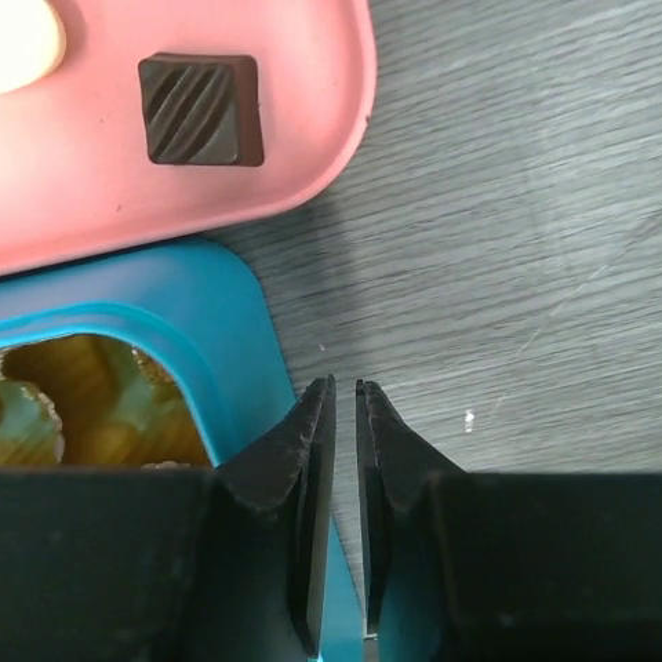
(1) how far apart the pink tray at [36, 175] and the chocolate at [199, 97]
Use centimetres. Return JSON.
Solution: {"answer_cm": 5.6}
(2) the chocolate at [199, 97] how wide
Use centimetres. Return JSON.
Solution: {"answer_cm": 2.7}
